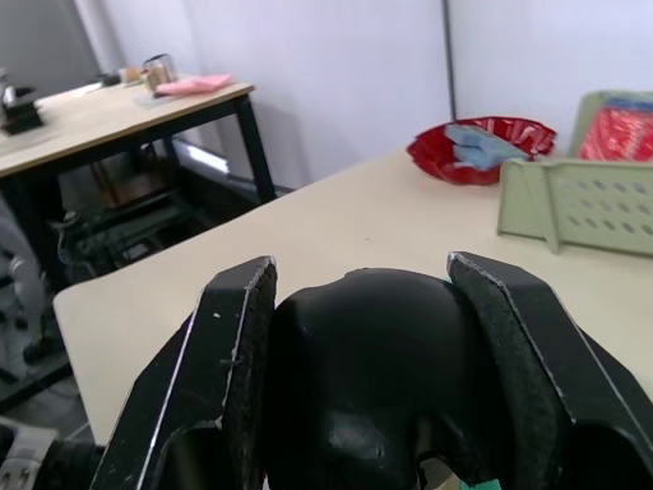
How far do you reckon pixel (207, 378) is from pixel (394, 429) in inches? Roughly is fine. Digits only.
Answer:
1
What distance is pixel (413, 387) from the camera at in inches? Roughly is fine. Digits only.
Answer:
3
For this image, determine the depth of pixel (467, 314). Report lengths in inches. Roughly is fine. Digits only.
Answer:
3
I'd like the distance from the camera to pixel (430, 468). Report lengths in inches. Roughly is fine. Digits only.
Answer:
3
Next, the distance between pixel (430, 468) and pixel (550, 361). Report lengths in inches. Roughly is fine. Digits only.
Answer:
1
